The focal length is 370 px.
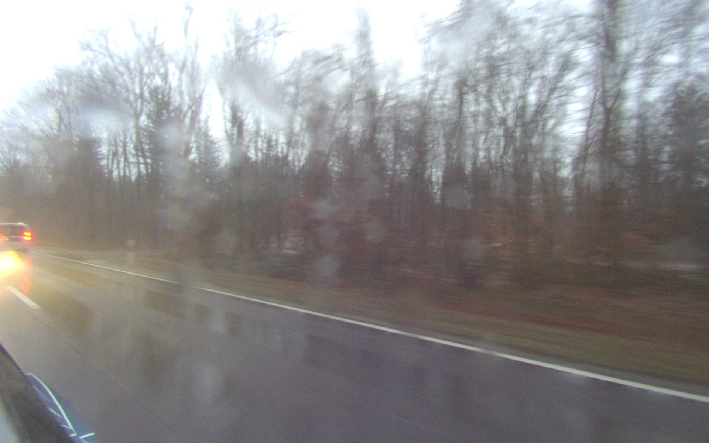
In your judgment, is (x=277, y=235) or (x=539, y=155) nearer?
(x=539, y=155)

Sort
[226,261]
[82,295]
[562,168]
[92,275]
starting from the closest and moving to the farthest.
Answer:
[82,295], [92,275], [562,168], [226,261]

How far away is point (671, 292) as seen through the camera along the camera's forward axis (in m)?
13.4

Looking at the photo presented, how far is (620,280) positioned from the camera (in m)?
15.0

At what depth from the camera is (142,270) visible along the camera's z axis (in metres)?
15.1

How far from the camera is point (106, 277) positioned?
12008mm

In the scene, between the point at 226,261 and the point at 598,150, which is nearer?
the point at 598,150

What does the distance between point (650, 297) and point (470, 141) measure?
8026 millimetres

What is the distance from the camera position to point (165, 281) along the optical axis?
11.1 meters

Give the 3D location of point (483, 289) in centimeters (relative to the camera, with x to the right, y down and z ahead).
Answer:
(501, 248, 1367)

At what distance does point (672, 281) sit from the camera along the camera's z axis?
41.8 ft

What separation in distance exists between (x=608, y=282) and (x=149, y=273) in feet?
58.5

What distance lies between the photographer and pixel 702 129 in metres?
20.8

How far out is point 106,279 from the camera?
11.4 metres

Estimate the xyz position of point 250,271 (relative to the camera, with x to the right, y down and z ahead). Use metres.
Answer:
(-4.52, 2.28, 16.93)

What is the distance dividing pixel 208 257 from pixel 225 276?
28.3 ft

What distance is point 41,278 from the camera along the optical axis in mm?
11619

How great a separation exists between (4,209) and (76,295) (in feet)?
300

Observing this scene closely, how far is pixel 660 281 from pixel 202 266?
20681 mm

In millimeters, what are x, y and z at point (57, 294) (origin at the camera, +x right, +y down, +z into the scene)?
(-6929, 1705, 8757)

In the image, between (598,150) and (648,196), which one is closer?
(648,196)

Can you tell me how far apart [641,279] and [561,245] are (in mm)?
4122

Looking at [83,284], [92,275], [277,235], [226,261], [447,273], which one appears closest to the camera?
[83,284]
